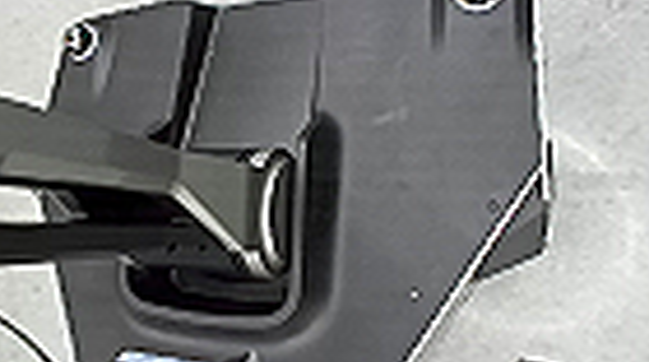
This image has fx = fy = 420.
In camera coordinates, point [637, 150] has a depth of 613 millimetres.
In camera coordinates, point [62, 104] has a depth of 599 millimetres.
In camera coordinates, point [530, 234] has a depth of 404 millimetres.
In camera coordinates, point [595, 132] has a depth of 630 millimetres.
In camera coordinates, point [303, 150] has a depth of 410 millimetres.
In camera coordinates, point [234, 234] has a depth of 340 millimetres.
